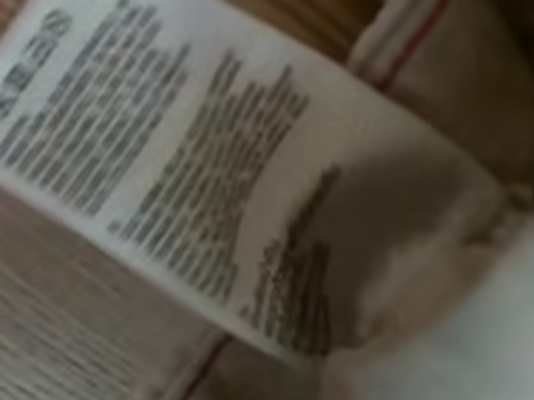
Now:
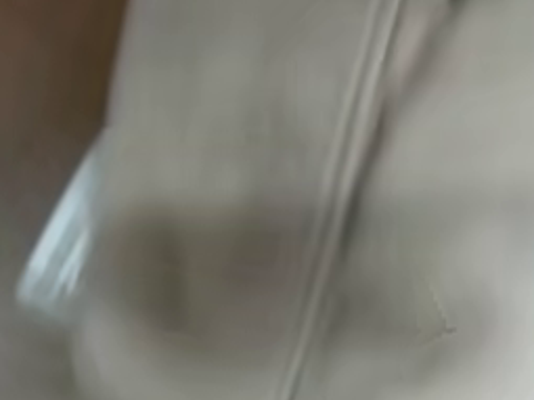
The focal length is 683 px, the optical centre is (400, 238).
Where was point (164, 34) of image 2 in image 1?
[279, 214]
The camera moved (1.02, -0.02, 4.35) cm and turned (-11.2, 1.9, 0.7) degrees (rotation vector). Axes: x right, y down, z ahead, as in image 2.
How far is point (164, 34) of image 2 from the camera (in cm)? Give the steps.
In image 1: (279, 214)
Lens distortion: small
Without the rotation = (279, 214) rotated by (11.2, -1.9, -0.7) degrees = (251, 79)
Shift in x = 251 - 164 = 87 px
Pixels from centre = 251 - 400 = -149 px
Depth = (focal length * move right - pixels from centre * move ahead) / shift = (683 * 1.02 - (-149) * 4.35) / 87 = (696.66 - (-648.15)) / 87 = 1344.81 / 87 = 15.5 cm
